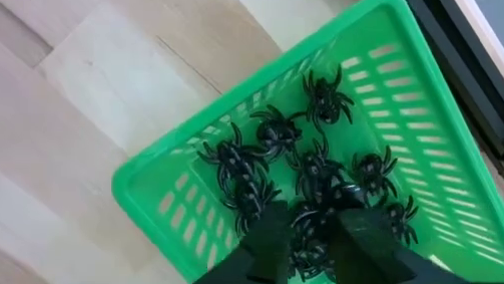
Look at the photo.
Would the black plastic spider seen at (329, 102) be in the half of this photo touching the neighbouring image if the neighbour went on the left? no
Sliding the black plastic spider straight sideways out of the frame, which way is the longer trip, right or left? left
